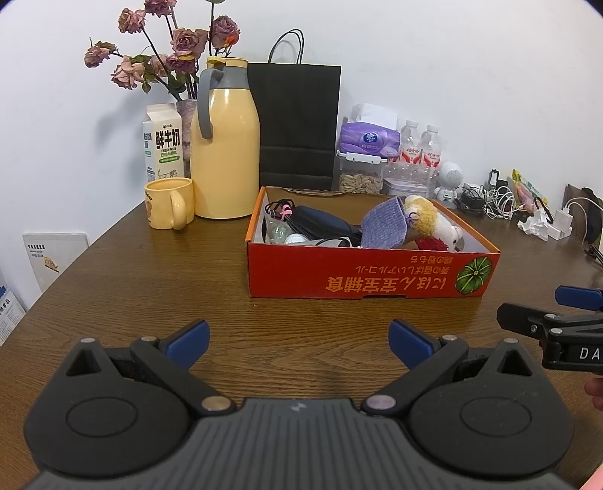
What's the camera depth reading for the point at (92,328) (cm)? Tell me briefly.
Roughly 24.0 cm from the viewpoint.

Need depth of the point at (336,230) from the camera. Measure in cm. Tell me briefly.
Estimated at 35.4 cm.

I'd like to know the distance between the point at (82,164) and the point at (380,63). Measure in cm. Tell me briefly.
94.2 cm

Of the point at (220,291) and the point at (82,164), which lies nearer to the camera? Tell me briefly.
The point at (220,291).

